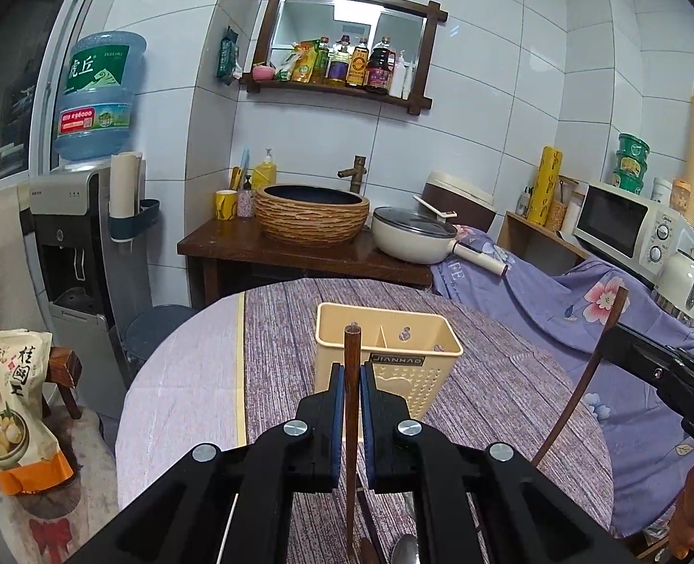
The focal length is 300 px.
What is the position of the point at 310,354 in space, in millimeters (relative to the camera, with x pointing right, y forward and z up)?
(-59, 463, -116)

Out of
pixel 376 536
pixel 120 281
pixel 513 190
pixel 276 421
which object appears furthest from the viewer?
pixel 513 190

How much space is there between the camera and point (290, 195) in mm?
1086

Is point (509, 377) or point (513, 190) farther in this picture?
point (513, 190)

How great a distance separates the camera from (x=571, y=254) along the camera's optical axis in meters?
0.925

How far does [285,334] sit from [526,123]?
140.6cm

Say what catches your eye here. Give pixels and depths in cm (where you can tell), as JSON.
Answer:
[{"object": "cream plastic utensil holder", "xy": [393, 356], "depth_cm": 26.2}, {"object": "dark wooden chopstick", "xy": [352, 433]}, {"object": "microwave", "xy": [630, 221]}, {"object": "pot", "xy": [415, 235], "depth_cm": 83.8}, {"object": "woven basin", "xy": [312, 216], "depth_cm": 82.4}, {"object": "round table", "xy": [185, 380], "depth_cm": 35.7}]

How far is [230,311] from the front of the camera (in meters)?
0.518

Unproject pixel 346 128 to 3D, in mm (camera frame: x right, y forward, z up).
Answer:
(-5, 1103, 630)

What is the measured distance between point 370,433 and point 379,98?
1197 mm

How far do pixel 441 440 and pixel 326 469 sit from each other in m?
0.032

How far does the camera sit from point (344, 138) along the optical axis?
3.679ft

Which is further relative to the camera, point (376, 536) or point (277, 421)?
point (277, 421)

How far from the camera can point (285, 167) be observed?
45.71 inches

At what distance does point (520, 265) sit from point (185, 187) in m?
1.109

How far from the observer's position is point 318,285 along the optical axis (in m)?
0.675

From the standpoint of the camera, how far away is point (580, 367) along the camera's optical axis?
59.6 cm

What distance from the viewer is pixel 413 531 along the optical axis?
8.61 inches
